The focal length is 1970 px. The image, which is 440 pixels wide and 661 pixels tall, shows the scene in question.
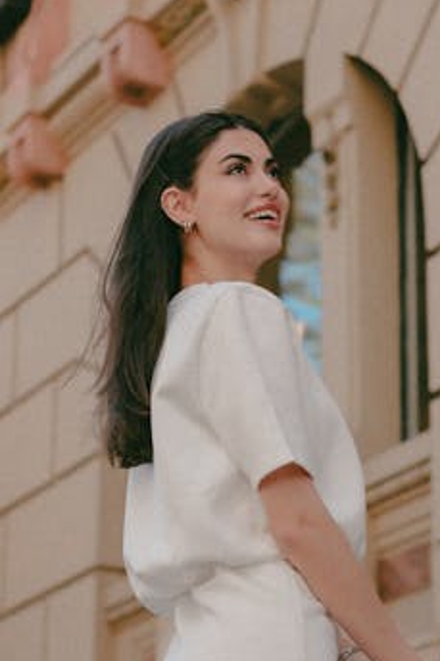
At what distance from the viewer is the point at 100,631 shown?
388 inches

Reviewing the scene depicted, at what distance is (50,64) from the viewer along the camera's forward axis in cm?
1134

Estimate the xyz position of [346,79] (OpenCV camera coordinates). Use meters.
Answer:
(0.55, -1.08, 8.50)

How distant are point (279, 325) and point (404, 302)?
518 centimetres

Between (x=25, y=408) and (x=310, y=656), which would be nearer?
(x=310, y=656)

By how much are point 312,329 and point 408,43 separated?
176 centimetres

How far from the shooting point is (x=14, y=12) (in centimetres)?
1186

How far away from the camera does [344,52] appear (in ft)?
27.9

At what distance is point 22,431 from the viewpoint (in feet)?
36.3

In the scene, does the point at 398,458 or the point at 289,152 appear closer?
the point at 398,458

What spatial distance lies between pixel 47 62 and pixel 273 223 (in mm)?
8182

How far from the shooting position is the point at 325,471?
3.21 metres

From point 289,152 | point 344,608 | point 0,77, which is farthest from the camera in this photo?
point 0,77

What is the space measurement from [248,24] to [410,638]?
3.33 m

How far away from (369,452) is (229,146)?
4.70m

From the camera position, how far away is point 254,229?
3.34m

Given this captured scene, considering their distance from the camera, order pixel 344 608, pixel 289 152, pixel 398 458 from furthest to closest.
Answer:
pixel 289 152 → pixel 398 458 → pixel 344 608

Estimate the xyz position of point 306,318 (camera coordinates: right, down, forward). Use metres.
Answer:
(0.41, -0.06, 9.34)

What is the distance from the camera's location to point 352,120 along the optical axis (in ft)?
27.6

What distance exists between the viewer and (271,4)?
30.3 feet

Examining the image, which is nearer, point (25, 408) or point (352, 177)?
point (352, 177)

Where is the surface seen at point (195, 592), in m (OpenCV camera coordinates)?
(-0.04, 0.41, 3.08)

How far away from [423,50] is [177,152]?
4597 millimetres
